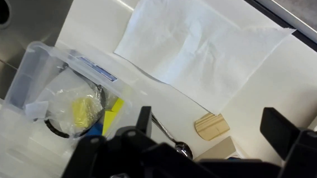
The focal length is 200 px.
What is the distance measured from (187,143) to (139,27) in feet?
0.97

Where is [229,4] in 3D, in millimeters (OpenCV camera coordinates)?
(136, -163, 393)

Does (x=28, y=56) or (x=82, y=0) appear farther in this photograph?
(x=82, y=0)

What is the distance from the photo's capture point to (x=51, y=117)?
1.632 feet

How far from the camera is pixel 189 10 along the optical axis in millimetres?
404

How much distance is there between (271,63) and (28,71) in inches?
18.60

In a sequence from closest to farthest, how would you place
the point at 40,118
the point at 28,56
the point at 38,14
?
the point at 28,56 < the point at 40,118 < the point at 38,14

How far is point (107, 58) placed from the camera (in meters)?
0.46

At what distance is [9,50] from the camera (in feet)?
2.08

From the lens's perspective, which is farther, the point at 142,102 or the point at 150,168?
the point at 142,102

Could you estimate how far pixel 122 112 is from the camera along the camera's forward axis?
468mm

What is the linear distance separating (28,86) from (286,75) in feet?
1.73

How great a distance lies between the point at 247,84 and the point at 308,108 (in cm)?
14.7

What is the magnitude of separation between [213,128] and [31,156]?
1.612 feet

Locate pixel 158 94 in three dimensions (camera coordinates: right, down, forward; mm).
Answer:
(1, 12, 471)

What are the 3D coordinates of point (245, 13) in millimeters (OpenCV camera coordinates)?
(168, -148, 394)

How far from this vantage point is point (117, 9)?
421mm

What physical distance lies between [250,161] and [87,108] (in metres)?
0.43

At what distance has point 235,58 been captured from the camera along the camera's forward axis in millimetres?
422

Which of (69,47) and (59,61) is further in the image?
(69,47)

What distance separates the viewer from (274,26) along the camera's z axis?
0.39 meters

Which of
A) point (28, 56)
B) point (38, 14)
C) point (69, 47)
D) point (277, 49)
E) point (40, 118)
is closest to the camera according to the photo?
point (28, 56)

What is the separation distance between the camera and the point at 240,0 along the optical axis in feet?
1.28
